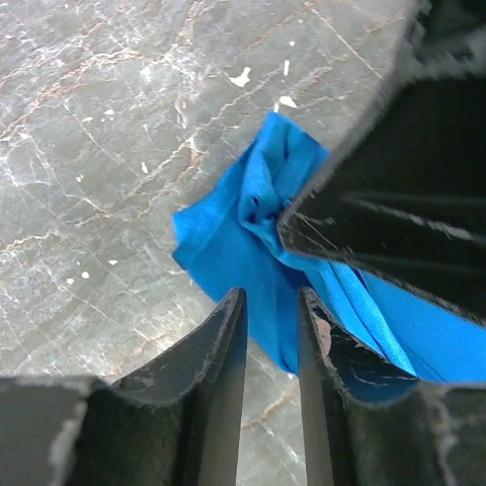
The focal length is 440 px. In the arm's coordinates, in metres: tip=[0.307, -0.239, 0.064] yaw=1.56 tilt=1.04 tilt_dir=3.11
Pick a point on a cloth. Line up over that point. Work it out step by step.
Cloth: pixel (232, 255)
Going straight down, the gripper lands at: (268, 302)
Offset right in the image ≈ -0.015 m
Offset up in the image ≈ 0.020 m
Image right, in the arm's axes = (cos(yaw), sin(yaw)) = (cos(1.56), sin(1.56)) = (0.011, 1.000)
Image up, in the arm's axes = (-sin(yaw), cos(yaw)) = (-1.000, 0.011)
Move = offset right * image right + offset up * image up = -0.015 * (0.011, 1.000) + 0.020 * (-1.000, 0.011) = (-0.020, -0.015) m
New position = tip + move = (0.307, -0.239) + (-0.020, -0.015) = (0.287, -0.254) m
Distance to move = sqrt((-0.020)^2 + (-0.015)^2) = 0.025 m
Lined up before the move (within 0.02 m)? 0.025 >= 0.02, so no
